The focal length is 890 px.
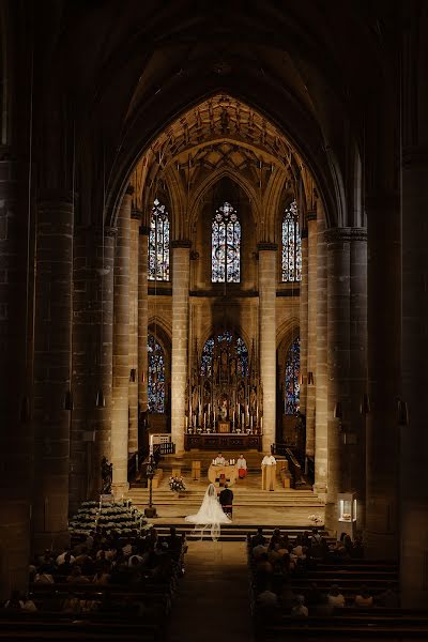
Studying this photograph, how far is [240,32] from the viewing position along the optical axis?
2705 centimetres

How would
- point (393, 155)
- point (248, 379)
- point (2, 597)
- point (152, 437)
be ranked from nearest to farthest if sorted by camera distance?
point (2, 597) → point (393, 155) → point (152, 437) → point (248, 379)

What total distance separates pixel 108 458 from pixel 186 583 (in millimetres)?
9058

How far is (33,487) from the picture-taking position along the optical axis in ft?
73.9

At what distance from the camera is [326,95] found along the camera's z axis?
2838 cm

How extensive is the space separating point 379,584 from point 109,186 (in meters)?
17.3

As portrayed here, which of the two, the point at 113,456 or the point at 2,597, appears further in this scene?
the point at 113,456

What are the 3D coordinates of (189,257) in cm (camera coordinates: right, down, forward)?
(-133, -351, 4925)

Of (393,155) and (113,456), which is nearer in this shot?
(393,155)

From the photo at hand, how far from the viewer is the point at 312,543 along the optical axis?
21.8 meters

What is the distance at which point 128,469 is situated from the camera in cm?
3666

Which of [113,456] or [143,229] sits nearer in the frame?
[113,456]

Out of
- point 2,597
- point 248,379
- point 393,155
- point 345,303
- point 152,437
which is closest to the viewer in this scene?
point 2,597

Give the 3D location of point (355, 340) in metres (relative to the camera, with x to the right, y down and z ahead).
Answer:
(4.45, 0.62, 28.00)

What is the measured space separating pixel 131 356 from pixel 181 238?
35.0 feet

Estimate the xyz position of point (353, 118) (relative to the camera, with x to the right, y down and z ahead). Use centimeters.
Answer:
(387, -562, 2475)

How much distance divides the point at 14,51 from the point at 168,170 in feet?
97.6

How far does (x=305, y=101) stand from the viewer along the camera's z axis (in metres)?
30.2

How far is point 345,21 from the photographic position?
23.6m

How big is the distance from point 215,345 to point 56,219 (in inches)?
1040

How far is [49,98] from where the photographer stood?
78.4ft

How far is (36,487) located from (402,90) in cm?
1293

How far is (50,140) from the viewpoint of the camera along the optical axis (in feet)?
79.9
